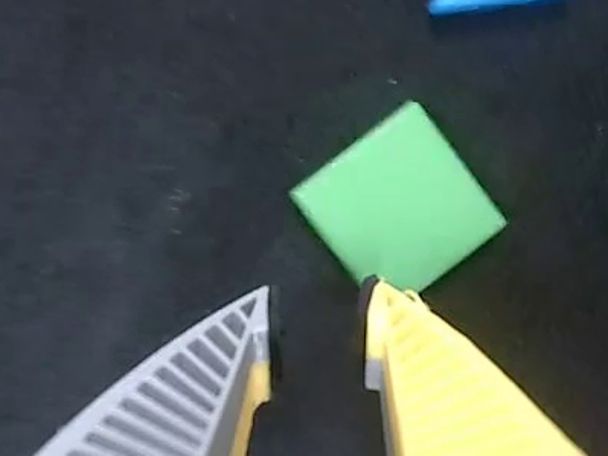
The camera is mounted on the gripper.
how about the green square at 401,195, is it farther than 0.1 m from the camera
Yep.
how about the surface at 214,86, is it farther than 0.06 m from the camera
Yep.
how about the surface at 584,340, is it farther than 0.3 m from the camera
Nope.
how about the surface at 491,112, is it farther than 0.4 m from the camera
Nope.
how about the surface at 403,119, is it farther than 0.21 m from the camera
Nope.
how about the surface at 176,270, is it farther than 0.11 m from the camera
Yep.
